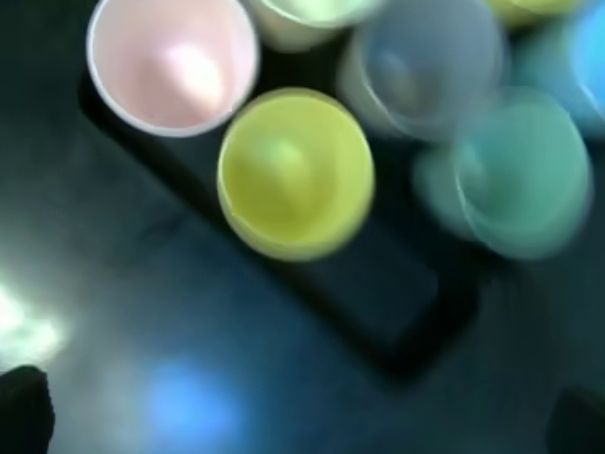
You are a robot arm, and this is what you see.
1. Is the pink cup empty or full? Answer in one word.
Empty
2. Estimate how far from the lens point <289, 393> is. Answer in cm. A rough figure will do. Use a full sentence.
Measured from the camera, point <289, 393> is 35 cm away.
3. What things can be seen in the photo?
Several pastel-coloured cups, a black frame or rack under them, and dark gripper tips at the bottom corners.
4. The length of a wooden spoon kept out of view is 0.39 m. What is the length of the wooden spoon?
The wooden spoon is 0.39 m long.
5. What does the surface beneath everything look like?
It is a dark, shiny surface with bright light reflections on it.
